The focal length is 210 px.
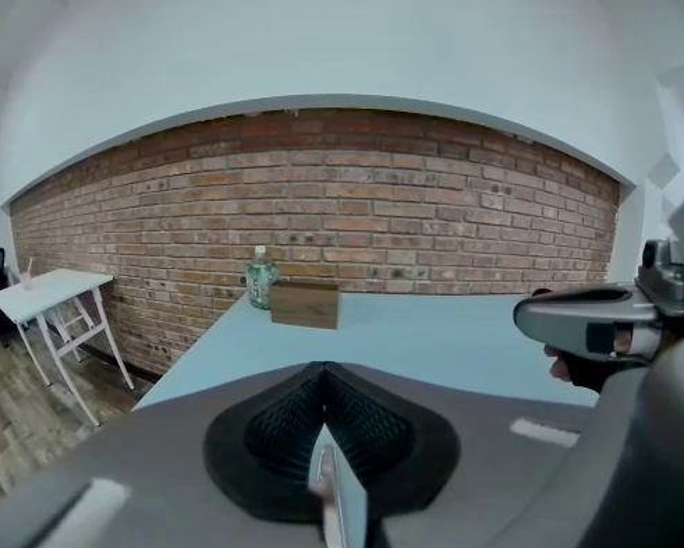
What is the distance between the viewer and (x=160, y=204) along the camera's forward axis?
681mm

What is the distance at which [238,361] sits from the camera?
415mm

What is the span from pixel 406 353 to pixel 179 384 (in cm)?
50.5

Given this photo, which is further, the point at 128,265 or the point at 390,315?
the point at 128,265

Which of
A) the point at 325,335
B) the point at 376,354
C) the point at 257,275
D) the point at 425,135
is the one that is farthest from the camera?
the point at 425,135

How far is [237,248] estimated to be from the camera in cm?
74.9

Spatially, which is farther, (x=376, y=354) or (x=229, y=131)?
(x=229, y=131)

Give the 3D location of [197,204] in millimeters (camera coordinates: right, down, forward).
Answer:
(-572, -273, 690)

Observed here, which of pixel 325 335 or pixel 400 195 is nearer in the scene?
pixel 325 335

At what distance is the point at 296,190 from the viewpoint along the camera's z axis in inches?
27.14

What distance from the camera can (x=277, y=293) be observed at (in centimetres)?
54.0

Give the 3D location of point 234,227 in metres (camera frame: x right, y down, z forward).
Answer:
(-0.408, -0.174, 0.724)

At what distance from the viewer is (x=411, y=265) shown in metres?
0.78

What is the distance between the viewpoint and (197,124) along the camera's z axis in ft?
1.93

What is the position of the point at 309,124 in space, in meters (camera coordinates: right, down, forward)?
(-0.103, -0.515, 0.618)

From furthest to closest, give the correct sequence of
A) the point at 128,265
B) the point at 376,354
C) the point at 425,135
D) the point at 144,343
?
the point at 144,343
the point at 128,265
the point at 425,135
the point at 376,354

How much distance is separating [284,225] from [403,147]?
507mm

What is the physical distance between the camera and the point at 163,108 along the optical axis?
1.465 ft

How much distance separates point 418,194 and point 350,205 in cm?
24.9

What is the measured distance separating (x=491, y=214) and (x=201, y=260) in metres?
1.19

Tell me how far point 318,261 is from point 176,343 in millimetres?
907

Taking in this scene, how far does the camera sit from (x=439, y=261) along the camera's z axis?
77.9 cm

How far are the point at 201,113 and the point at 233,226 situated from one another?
0.43 m
